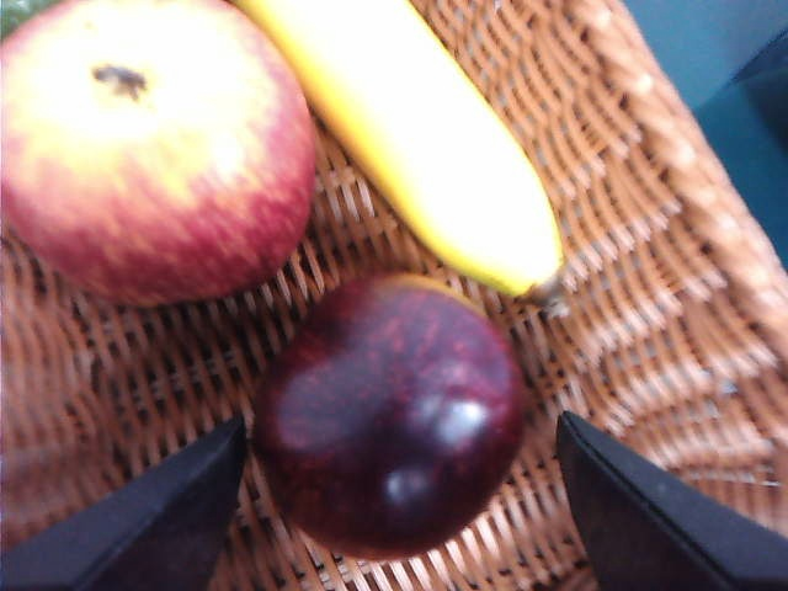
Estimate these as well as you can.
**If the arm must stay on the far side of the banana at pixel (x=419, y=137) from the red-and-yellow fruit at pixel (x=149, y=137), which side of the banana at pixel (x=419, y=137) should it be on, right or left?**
Right.

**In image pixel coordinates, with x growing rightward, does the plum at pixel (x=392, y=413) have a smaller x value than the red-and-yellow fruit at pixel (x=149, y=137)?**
No.

